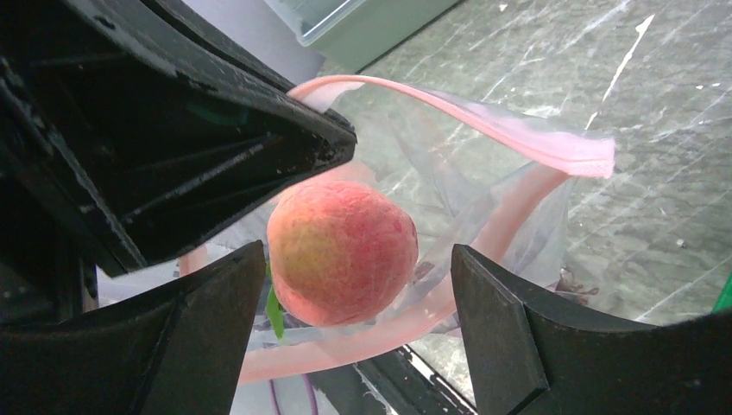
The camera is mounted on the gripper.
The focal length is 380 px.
Let me know the depth of point [114, 63]. (in centimeters) Reply in plain English.
=> Maybe 7.0 cm.
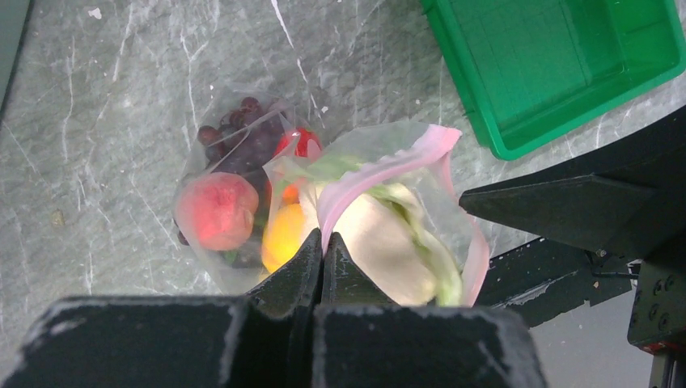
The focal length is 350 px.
Let me know the depth of point [209, 212]. (in centimeters) Reply in plain English.
=> Maybe 30.3 cm.
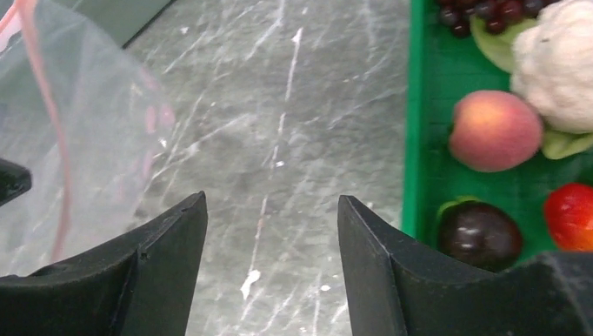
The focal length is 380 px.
Let me know the depth of point [125, 50]. (in centimeters) Reply in plain English.
=> Maybe 56.0 cm.
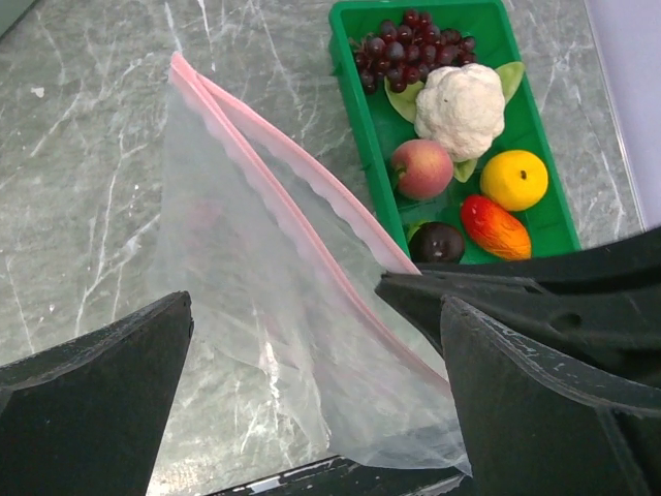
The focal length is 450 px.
Let me know the depth of point [430, 276]. (in centimeters) Reply in plain English.
=> Maybe 18.3 cm.
